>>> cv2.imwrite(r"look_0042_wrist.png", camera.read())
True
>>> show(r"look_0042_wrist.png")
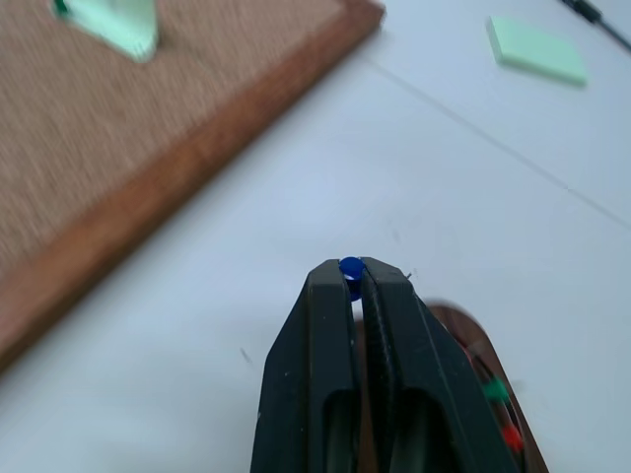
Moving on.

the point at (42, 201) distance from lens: 133 millimetres
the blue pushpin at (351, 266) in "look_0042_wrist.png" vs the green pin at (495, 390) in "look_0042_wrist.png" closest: the blue pushpin
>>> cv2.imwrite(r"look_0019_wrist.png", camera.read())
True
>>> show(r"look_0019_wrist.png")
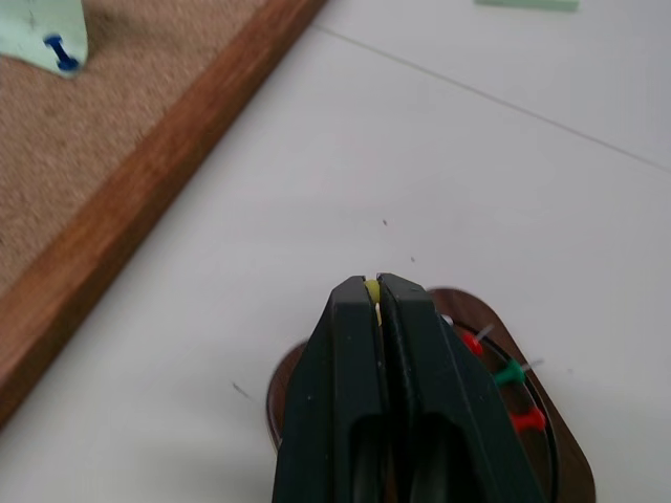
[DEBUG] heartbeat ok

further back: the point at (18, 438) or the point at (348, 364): the point at (18, 438)
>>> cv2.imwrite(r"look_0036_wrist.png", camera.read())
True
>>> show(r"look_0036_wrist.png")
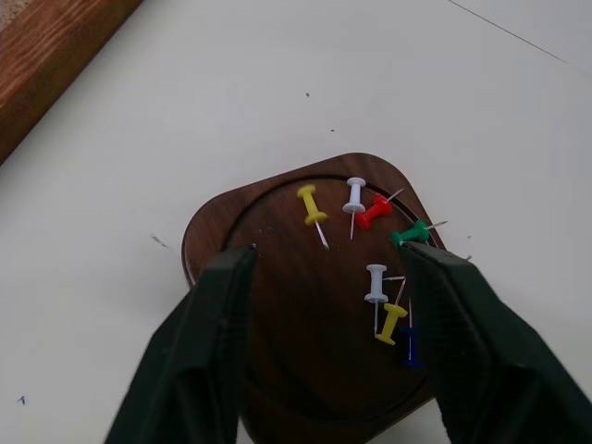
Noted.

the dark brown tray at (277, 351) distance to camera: 117 millimetres
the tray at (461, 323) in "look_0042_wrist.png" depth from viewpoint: 153 millimetres
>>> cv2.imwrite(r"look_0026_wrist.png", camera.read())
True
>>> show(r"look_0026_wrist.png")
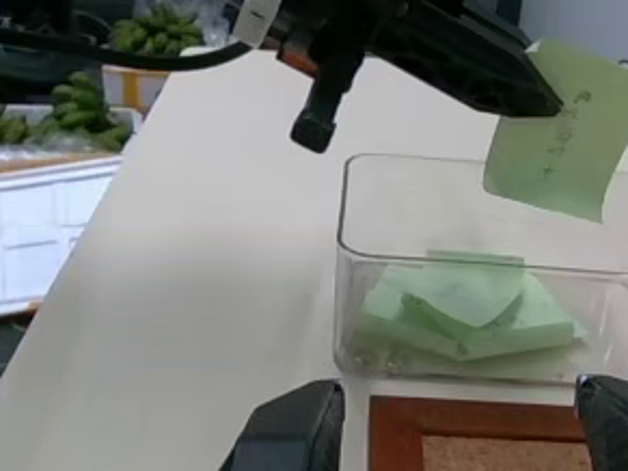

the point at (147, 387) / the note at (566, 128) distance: 182 millimetres
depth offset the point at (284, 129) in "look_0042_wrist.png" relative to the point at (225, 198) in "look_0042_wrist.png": 27 millimetres
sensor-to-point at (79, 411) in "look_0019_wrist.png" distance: 125 millimetres
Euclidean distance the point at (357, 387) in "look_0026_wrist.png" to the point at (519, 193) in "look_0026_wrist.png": 98 millimetres
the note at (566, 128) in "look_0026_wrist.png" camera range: 310 millimetres
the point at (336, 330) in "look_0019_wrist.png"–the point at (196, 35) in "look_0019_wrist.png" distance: 184 millimetres
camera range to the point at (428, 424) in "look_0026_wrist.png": 290 millimetres
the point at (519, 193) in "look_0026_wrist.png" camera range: 330 millimetres
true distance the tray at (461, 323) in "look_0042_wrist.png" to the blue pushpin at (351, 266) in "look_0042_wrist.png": 83 millimetres
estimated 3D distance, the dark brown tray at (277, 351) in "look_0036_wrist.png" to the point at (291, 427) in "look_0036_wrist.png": 22 millimetres
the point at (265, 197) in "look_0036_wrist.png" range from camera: 132 millimetres
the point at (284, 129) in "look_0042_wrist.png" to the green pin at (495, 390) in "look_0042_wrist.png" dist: 144 millimetres
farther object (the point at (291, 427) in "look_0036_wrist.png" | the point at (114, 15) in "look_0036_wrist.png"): the point at (114, 15) in "look_0036_wrist.png"
